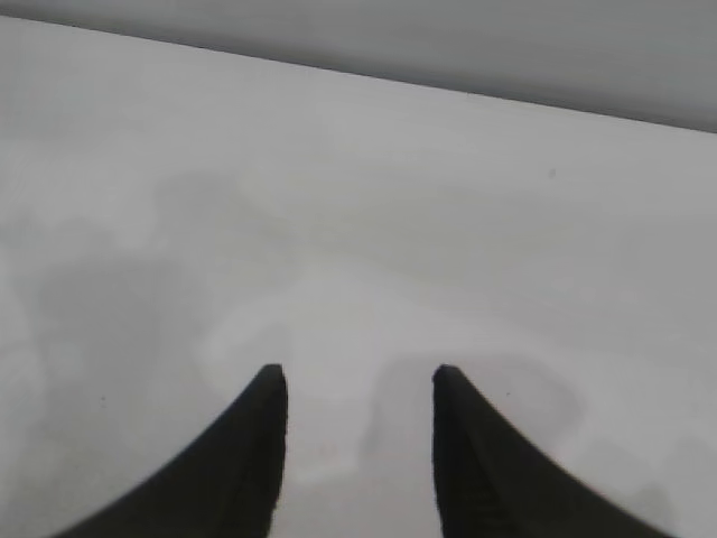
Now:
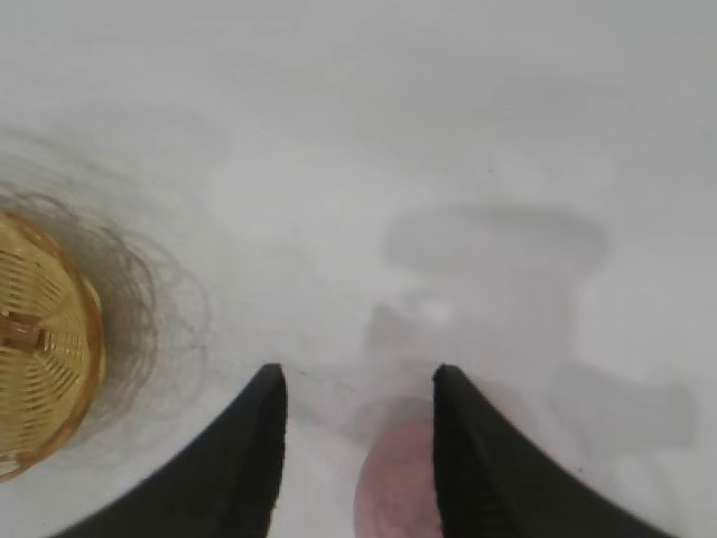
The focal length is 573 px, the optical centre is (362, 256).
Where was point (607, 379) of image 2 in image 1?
out of view
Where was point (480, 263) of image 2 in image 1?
hidden
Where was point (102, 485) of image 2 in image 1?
out of view
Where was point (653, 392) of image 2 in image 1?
out of view
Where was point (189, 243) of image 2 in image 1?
hidden
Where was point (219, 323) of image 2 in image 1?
out of view
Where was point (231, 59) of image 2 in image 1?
[258, 280]
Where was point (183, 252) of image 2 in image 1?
hidden
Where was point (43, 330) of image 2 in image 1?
out of view
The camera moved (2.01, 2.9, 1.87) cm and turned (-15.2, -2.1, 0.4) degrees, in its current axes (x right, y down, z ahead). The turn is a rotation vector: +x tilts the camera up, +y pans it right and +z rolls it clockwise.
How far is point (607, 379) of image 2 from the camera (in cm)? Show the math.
In image 1: out of view, so can't triangulate
Depth ≈ 23.4 cm
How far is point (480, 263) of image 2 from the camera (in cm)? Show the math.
In image 1: hidden, so can't triangulate
Depth ≈ 25.0 cm
